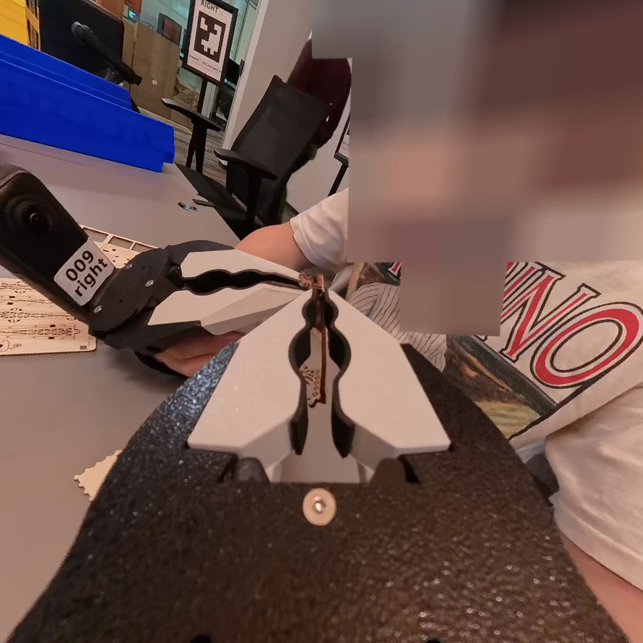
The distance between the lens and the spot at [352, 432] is 7 centimetres.
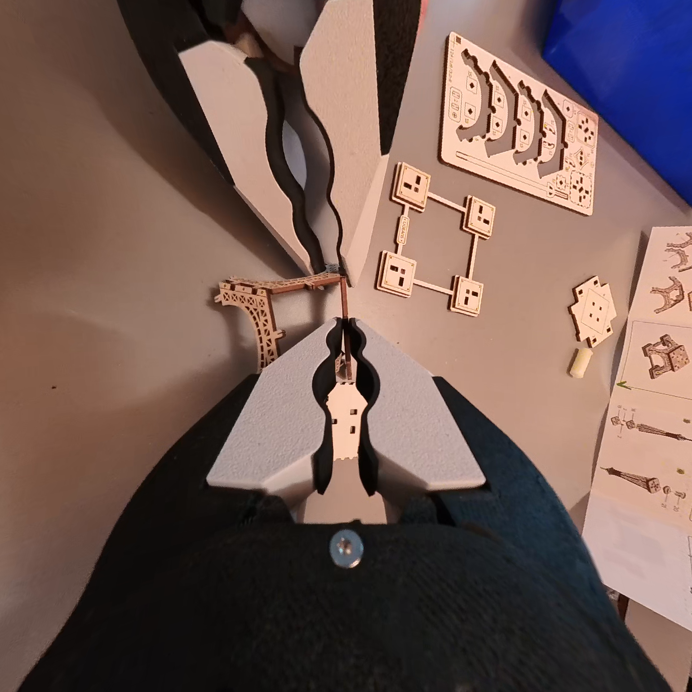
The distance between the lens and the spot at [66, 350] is 13 centimetres.
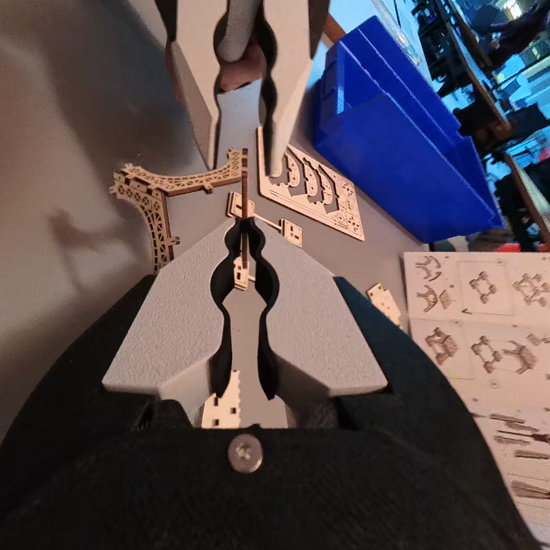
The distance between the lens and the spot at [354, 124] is 33 centimetres.
